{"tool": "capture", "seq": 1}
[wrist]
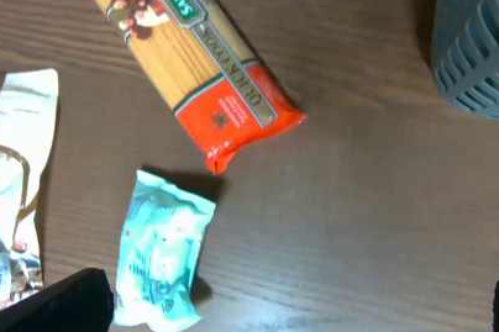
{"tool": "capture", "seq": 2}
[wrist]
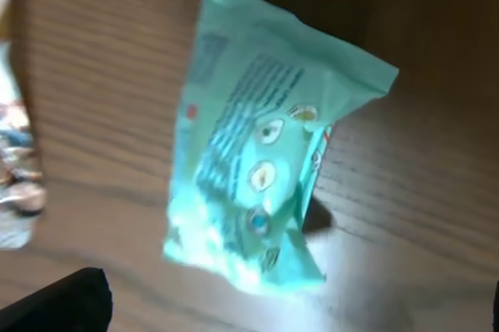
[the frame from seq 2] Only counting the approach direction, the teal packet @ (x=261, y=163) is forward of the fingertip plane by 6.5 cm.
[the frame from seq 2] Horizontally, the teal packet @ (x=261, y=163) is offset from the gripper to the left.
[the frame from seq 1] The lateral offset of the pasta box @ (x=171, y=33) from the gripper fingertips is 10.7 cm left.
